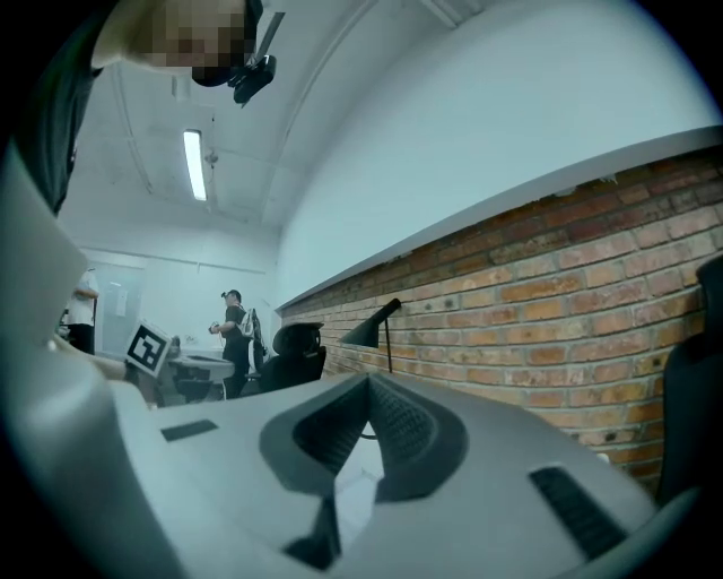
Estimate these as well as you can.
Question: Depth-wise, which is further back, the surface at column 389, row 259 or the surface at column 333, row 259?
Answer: surface at column 333, row 259

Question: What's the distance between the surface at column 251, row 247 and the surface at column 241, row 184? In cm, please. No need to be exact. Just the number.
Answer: 120

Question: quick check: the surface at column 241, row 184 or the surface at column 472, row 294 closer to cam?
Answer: surface at column 472, row 294

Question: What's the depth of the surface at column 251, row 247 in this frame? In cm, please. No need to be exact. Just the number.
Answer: 295

